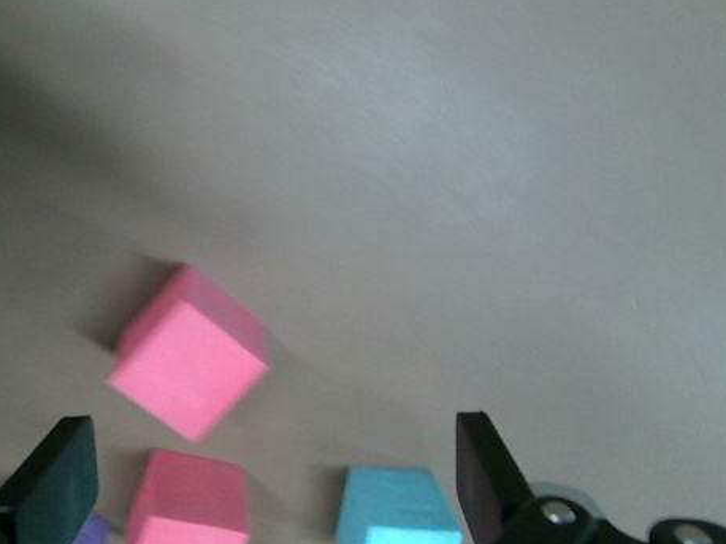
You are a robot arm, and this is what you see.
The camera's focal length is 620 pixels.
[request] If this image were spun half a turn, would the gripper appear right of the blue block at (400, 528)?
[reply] Yes.
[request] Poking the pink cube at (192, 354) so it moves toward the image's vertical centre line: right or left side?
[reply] Left.
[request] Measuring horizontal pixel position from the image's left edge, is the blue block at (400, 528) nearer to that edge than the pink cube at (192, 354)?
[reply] No.
